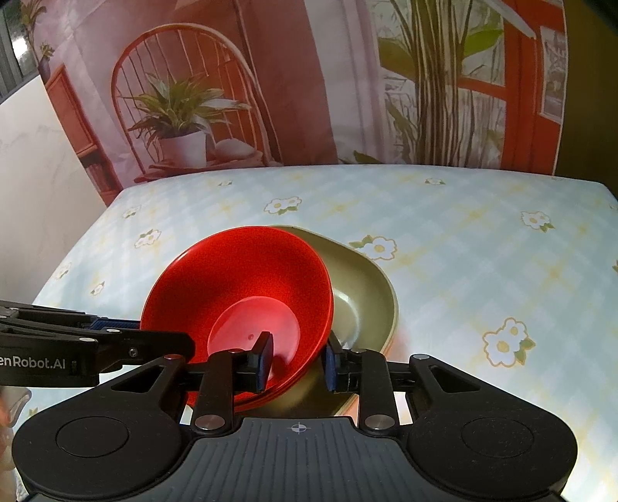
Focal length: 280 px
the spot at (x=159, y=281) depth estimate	15.9 centimeters.
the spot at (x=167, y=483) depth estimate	3.6 centimeters.
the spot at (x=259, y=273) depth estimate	17.8 centimeters.
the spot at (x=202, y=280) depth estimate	17.6 centimeters.
